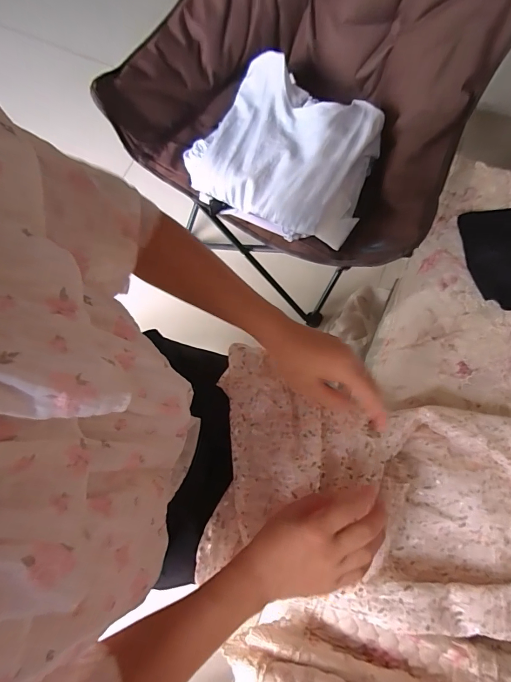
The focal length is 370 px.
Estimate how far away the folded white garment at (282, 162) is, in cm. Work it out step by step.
Endpoints: (194, 142), (351, 231)
Actual size ≈ 31.5 cm
Apparent size = sqrt((351 - 194)^2 + (231 - 142)^2) = 180 px
Distance = focal length * actual size / apparent size = 370 * 31.5 / 180 = 64.8 cm
